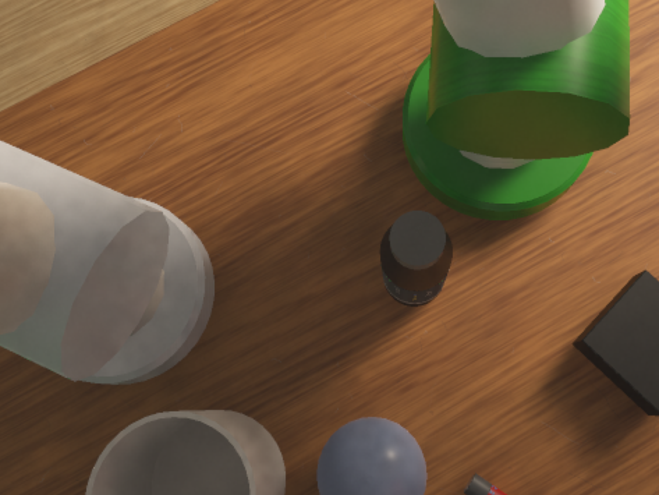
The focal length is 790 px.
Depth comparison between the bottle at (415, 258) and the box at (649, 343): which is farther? The box.
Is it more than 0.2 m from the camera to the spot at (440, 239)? Yep.
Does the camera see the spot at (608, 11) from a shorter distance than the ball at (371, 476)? Yep.
